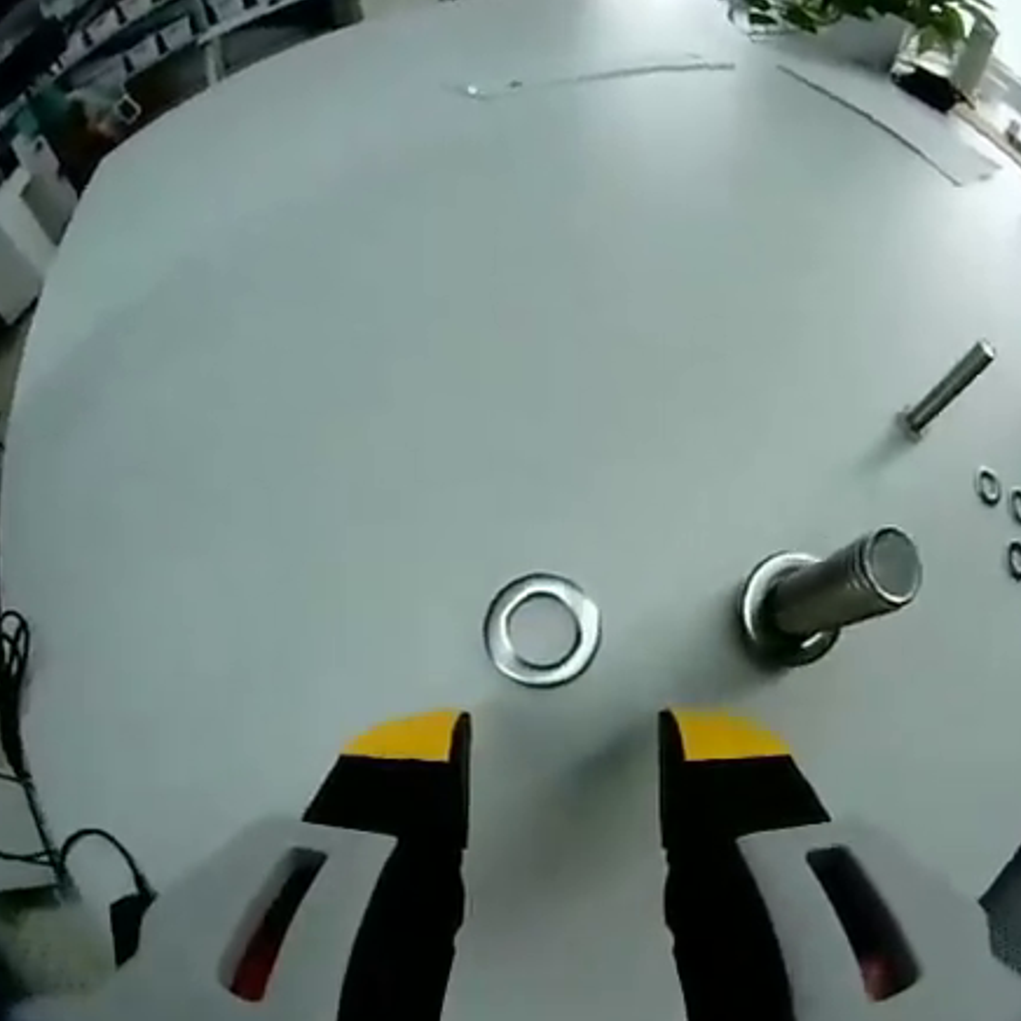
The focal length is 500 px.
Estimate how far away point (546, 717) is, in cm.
14.1
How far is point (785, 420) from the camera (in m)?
0.181
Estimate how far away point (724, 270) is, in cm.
21.3
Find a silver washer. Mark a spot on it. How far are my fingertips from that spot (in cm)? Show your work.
Where the fingertips would meet: pixel (548, 685), depth ~ 12.4 cm
Silver washer: pixel (530, 586), depth ~ 15.6 cm
Ahead = object depth - fingertip depth = 15.6 - 12.4 = 3.2 cm
Right of the fingertips ~ -0.6 cm
Down from the fingertips ~ -2.1 cm
Straight-line distance = sqrt(ahead**2 + right**2 + down**2) = sqrt(3.2**2 + (-0.6)**2 + (-2.1)**2) = 3.9 cm
